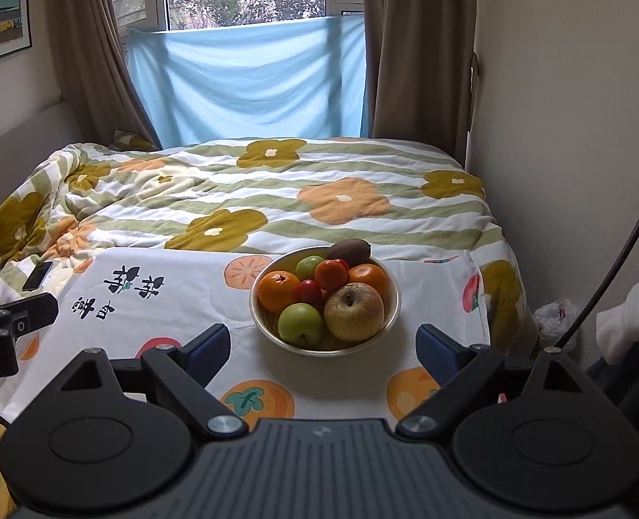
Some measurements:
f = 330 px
Prompt: Say whether the point at <137, 128> is located less than 300 cm from the camera that shot this.
Response: Yes.

Prompt: As seen in the photo, which lies farther from the camera: the point at <196, 214> or the point at <558, 135>?
Response: point at <196, 214>

Prompt: What is the depth value of the point at <231, 63>? (in cm) Round it.
Response: 145

